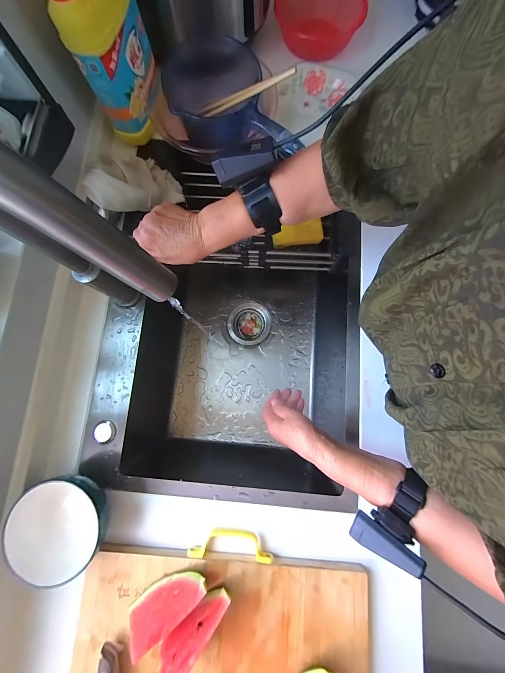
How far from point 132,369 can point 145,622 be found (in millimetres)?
327

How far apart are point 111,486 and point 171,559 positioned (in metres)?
0.139

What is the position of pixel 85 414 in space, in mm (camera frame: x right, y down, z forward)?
(-275, 127, 440)

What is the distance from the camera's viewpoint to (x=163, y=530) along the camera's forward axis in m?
0.420

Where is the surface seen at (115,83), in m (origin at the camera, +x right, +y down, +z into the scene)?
(-0.208, -0.385, 0.388)

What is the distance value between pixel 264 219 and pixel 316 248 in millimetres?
293

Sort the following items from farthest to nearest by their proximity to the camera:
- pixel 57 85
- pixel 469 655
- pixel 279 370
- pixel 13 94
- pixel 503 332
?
pixel 469 655, pixel 279 370, pixel 57 85, pixel 13 94, pixel 503 332

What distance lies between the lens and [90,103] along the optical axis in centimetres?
43.7

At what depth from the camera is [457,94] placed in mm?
181

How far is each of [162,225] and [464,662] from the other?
5.014 feet

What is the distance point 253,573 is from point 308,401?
0.323 metres

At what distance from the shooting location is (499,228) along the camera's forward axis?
153 mm

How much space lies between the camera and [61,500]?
413 mm

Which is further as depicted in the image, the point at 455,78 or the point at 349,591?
the point at 349,591

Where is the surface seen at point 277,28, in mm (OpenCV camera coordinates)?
(48, -599, 493)

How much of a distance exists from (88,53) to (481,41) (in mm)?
461

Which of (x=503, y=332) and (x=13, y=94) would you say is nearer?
(x=503, y=332)

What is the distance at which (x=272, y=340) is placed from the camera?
650mm

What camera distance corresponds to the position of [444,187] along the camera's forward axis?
0.206 metres

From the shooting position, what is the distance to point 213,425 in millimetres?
614

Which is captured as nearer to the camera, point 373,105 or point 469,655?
point 373,105

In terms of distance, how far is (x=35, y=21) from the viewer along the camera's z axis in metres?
0.346

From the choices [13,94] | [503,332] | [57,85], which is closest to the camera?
[503,332]
